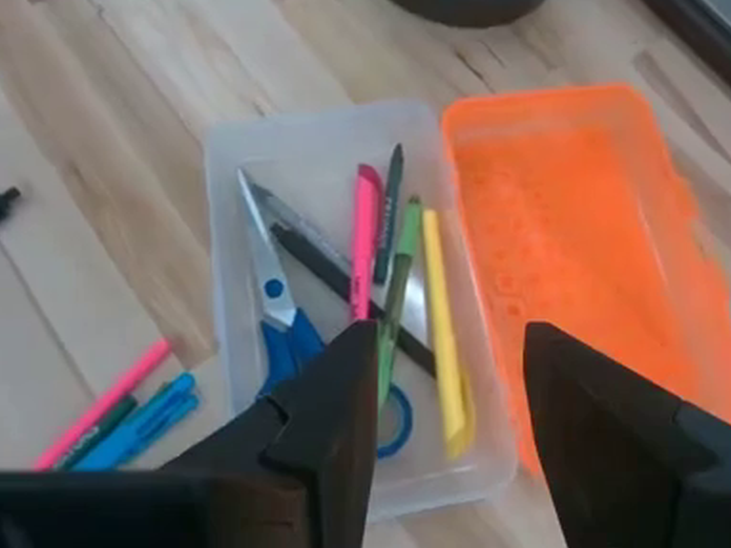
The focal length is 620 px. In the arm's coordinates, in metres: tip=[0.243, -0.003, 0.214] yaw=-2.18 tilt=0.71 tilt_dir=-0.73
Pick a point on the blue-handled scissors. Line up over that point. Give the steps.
Blue-handled scissors: at (289, 333)
Spot straight below the gripper: (368, 421)
Error right in the picture ≈ -0.044 m
Error up in the picture ≈ 0.045 m
Picture right, in the arm's axes = (cos(yaw), sin(yaw)) = (cos(-2.18), sin(-2.18)) = (-0.572, -0.820)
Picture up, in the arm's axes = (-sin(yaw), cos(yaw)) = (0.820, -0.572)
Move = error right * picture right + error up * picture up = -0.044 * (-0.572, -0.820) + 0.045 * (0.820, -0.572) = (0.062, 0.010) m
Goal = tip + move = (0.243, -0.003) + (0.062, 0.010) = (0.305, 0.007) m
Distance to move = sqrt(0.062^2 + 0.010^2) = 0.063 m
Already lined up (within 0.02 m)? 0.063 >= 0.02, so no
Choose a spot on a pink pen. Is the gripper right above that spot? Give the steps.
Pink pen: at (365, 226)
Spot straight below the gripper: (368, 421)
Error right in the picture ≈ -0.004 m
Error up in the picture ≈ 0.104 m
Picture right, in the arm's axes = (cos(yaw), sin(yaw)) = (cos(-2.18), sin(-2.18)) = (-0.572, -0.820)
Picture up, in the arm's axes = (-sin(yaw), cos(yaw)) = (0.820, -0.572)
Move = error right * picture right + error up * picture up = -0.004 * (-0.572, -0.820) + 0.104 * (0.820, -0.572) = (0.088, -0.056) m
Goal = tip + move = (0.243, -0.003) + (0.088, -0.056) = (0.331, -0.059) m
Distance to move = sqrt(0.088^2 + (-0.056)^2) = 0.104 m
Lined up (within 0.02 m)? 0.104 >= 0.02, so no
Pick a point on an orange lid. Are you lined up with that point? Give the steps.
Orange lid: at (590, 262)
Spot straight below the gripper: (368, 421)
Error right in the picture ≈ 0.132 m
Error up in the picture ≈ 0.094 m
Picture right, in the arm's axes = (cos(yaw), sin(yaw)) = (cos(-2.18), sin(-2.18)) = (-0.572, -0.820)
Picture up, in the arm's axes = (-sin(yaw), cos(yaw)) = (0.820, -0.572)
Move = error right * picture right + error up * picture up = 0.132 * (-0.572, -0.820) + 0.094 * (0.820, -0.572) = (0.002, -0.162) m
Goal = tip + move = (0.243, -0.003) + (0.002, -0.162) = (0.245, -0.165) m
Distance to move = sqrt(0.002^2 + (-0.162)^2) = 0.162 m
Lined up (within 0.02 m)? 0.162 >= 0.02, so no
